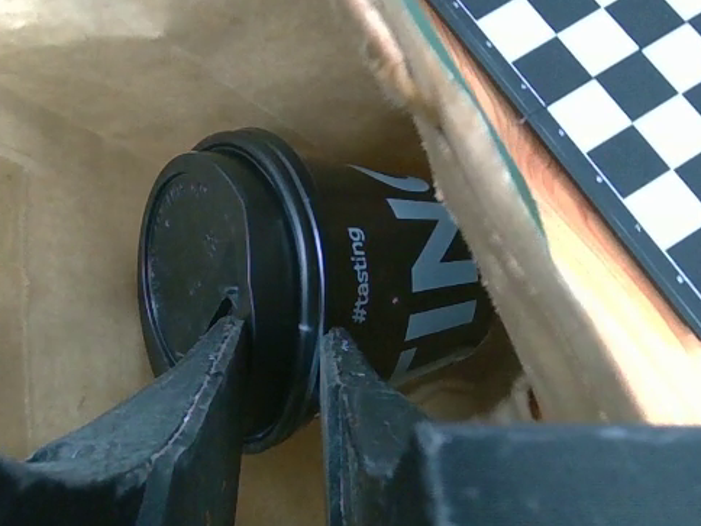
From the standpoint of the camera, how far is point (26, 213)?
0.167 meters

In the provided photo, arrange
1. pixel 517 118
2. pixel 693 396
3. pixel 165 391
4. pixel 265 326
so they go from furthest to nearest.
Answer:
1. pixel 517 118
2. pixel 693 396
3. pixel 265 326
4. pixel 165 391

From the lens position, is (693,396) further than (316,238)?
Yes

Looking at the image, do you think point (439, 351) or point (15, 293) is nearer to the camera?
point (15, 293)

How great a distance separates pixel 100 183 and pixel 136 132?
0.81 inches

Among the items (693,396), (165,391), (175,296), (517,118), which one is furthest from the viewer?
(517,118)

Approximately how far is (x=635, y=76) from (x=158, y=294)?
334mm

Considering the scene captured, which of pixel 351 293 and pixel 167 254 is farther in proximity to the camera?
pixel 167 254

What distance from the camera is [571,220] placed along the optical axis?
38.6 centimetres

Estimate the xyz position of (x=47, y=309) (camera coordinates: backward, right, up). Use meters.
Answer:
(-0.166, -0.084, -0.013)

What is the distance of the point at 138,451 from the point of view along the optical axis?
0.241 feet

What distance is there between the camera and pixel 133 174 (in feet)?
0.669

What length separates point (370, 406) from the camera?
0.303 ft

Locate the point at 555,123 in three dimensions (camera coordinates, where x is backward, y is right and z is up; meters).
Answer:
(-0.381, 0.122, 0.083)

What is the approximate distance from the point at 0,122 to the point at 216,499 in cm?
12.1

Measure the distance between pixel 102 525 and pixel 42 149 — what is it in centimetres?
15.1

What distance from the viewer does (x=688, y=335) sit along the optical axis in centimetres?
36.7

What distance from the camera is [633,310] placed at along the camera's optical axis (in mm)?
371

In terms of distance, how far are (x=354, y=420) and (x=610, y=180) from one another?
0.328 m

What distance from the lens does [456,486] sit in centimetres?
3.3

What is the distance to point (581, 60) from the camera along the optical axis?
392mm

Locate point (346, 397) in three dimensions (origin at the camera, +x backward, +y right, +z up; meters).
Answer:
(-0.096, -0.001, -0.021)

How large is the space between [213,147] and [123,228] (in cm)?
5.3
